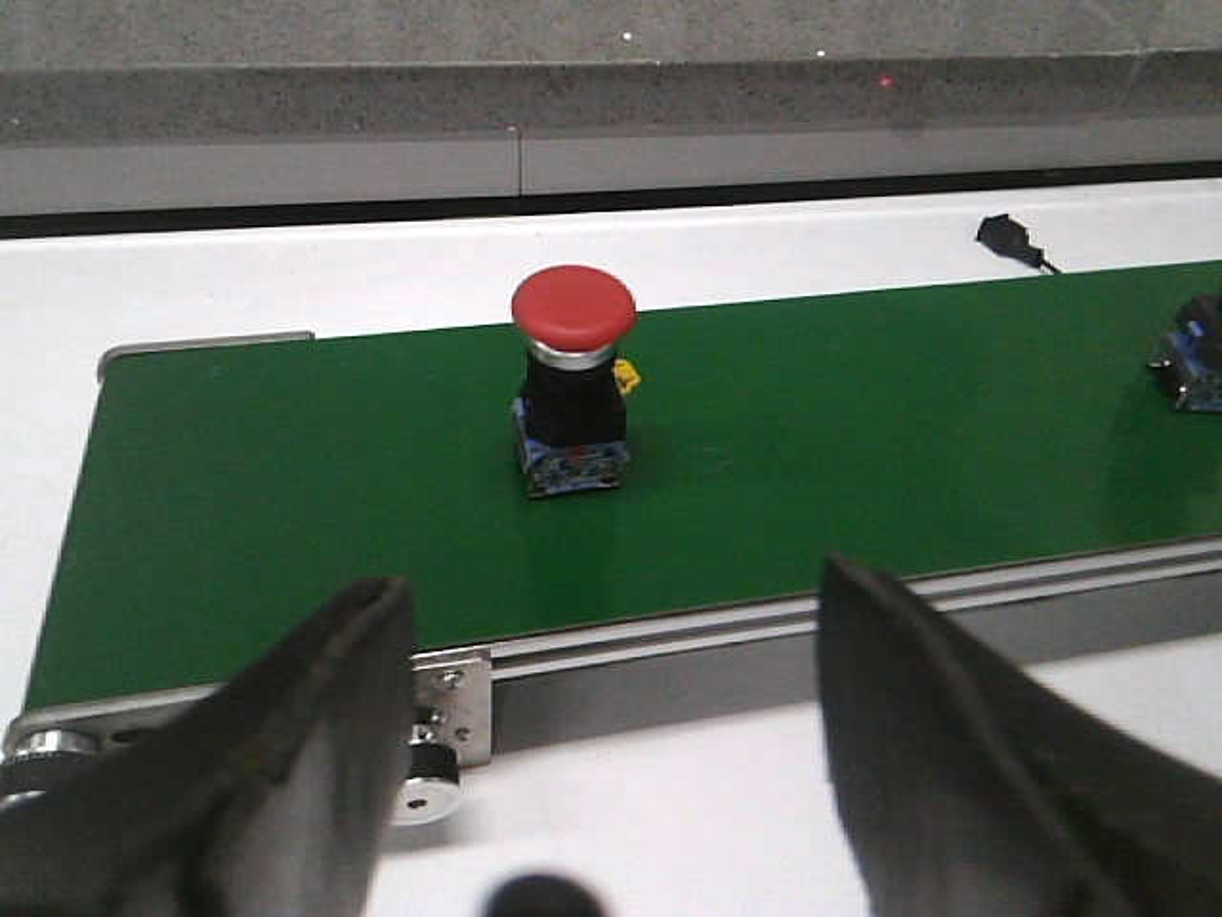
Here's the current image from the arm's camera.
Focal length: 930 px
what depth is the red-capped button at (569, 306) at
Use m.
Answer:
0.277
Looking at the red-capped button at (569, 306), how wide is it (m)?
Answer:
0.036
How far from the green conveyor belt at (978, 425) is the red-capped button at (569, 306) (m)?
Answer:
0.178
